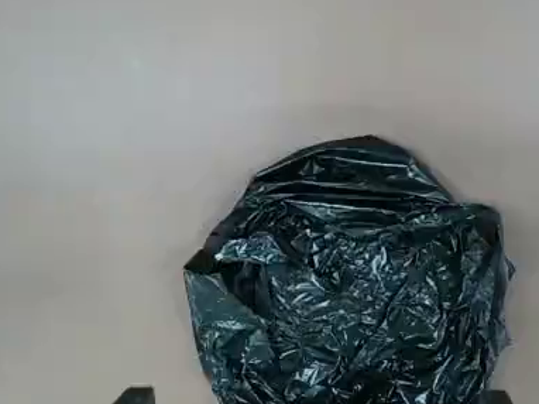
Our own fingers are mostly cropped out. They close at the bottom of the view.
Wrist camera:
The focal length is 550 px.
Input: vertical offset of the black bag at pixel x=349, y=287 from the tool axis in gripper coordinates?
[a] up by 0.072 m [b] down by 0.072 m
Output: b
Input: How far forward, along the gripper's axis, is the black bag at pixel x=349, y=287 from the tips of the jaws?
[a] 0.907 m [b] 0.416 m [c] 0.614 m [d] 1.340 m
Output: b
